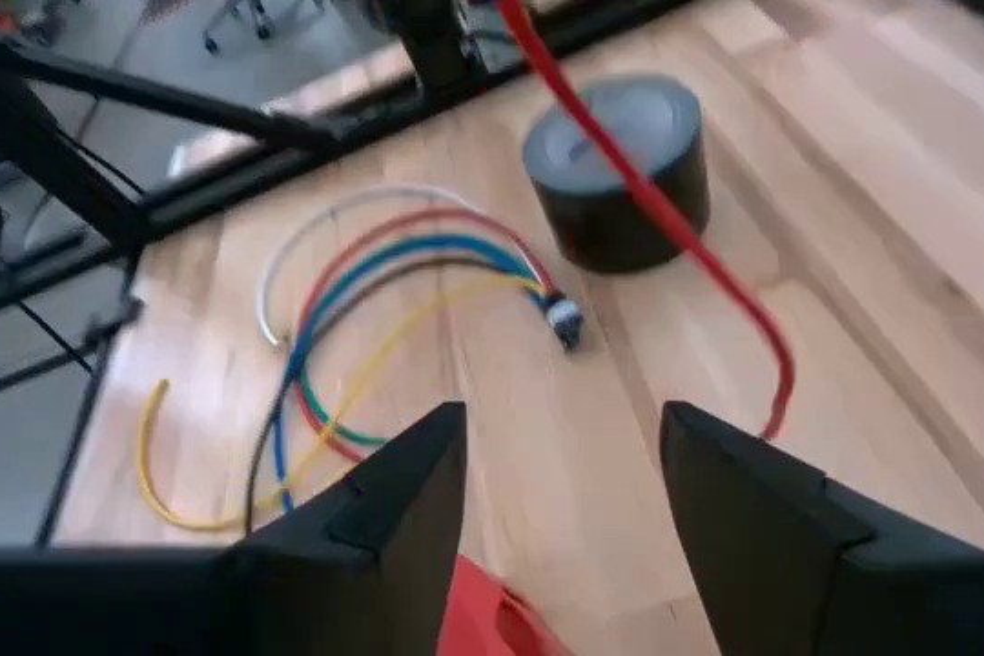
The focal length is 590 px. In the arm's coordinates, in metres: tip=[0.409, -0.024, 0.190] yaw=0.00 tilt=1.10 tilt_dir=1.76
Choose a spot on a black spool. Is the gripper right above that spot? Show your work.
Black spool: at (644, 106)
Going straight down, the gripper lands at: (700, 645)
Gap right in the image ≈ 0.032 m (as if seen from straight overhead; perspective puts the point's pixel left of the landing spot)
Gap up in the image ≈ 0.270 m
Image right, in the arm's axes = (cos(yaw), sin(yaw)) = (cos(0.00), sin(0.00)) = (1.000, 0.000)
Image up, in the arm's axes = (-sin(yaw), cos(yaw)) = (0.000, 1.000)
Move = gap right × image right + gap up × image up = 0.032 × (1.000, 0.000) + 0.270 × (0.000, 1.000) = (0.032, 0.270) m
Goal = tip + move = (0.409, -0.024) + (0.032, 0.270) = (0.441, 0.246) m
Distance to move = √(0.032² + 0.270²) = 0.272 m
Lined up (within 0.02 m)? 0.272 ≥ 0.02, so no
